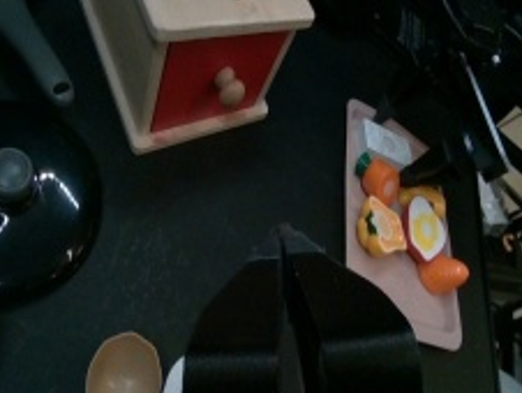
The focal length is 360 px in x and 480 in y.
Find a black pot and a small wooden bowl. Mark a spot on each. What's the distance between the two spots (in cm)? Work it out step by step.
Black pot: pixel (24, 202), depth ≈ 22.6 cm
Small wooden bowl: pixel (128, 380), depth ≈ 21.9 cm
Difference across the image ≈ 10.6 cm
Depth difference = 22.6 - 21.9 = 0.7 cm
Total distance = √(difference across the image² + depth difference²) = √(10.6² + 0.7²) = 10.6 cm
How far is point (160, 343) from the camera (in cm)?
25.0
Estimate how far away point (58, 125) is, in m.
0.26
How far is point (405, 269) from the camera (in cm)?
38.0
